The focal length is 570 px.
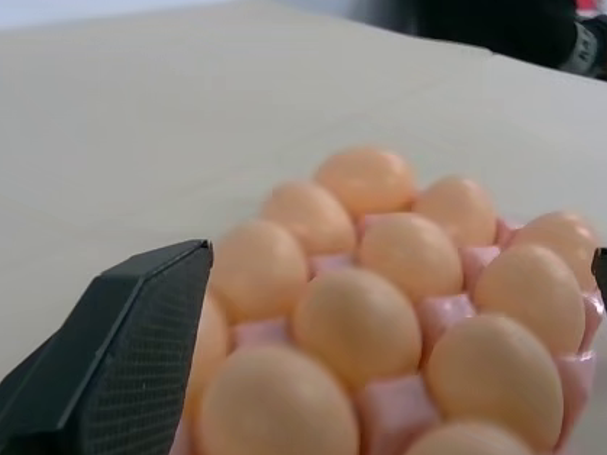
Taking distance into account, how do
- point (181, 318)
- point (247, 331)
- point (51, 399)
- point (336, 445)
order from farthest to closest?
1. point (247, 331)
2. point (336, 445)
3. point (181, 318)
4. point (51, 399)

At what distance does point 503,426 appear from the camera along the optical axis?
0.444 feet

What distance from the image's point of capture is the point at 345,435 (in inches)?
4.93

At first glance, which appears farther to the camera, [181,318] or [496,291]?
[496,291]

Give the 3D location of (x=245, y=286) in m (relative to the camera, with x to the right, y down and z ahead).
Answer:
(-0.017, 0.018, 0.177)

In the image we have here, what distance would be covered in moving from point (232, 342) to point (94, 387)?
0.11 meters

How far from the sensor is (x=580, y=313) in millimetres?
173

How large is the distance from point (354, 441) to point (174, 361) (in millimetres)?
58

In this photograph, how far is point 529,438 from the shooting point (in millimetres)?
133

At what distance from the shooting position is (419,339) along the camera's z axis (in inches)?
6.43

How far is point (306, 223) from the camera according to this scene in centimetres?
21.2

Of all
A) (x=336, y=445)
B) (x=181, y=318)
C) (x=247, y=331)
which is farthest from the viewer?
(x=247, y=331)

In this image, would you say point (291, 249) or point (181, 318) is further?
point (291, 249)

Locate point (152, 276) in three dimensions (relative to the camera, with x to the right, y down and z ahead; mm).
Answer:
(-20, 7, 80)

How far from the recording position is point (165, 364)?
8.2cm

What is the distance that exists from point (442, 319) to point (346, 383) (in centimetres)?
4.4

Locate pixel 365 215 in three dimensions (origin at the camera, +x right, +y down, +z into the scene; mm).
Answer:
(26, -5, 234)

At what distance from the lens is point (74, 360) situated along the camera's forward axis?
6.6 centimetres

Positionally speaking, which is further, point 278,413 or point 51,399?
point 278,413

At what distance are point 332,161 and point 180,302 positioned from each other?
0.577 ft

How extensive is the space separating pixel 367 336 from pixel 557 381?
0.169 ft

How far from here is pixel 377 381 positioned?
148mm

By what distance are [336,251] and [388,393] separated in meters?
0.07
